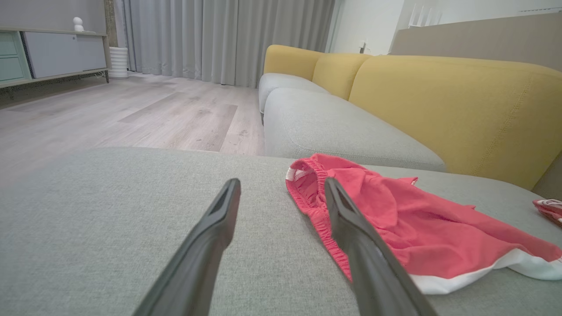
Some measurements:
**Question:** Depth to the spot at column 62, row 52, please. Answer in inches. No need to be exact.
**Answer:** 65 in.

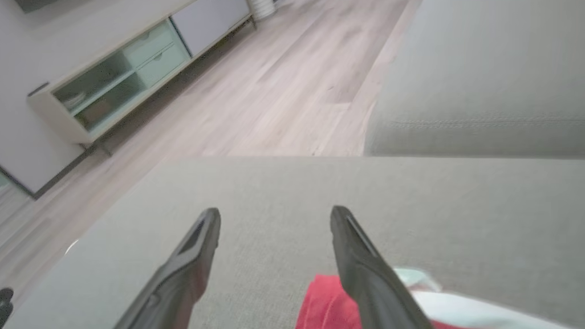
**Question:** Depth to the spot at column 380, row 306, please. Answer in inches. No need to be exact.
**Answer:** 3 in.

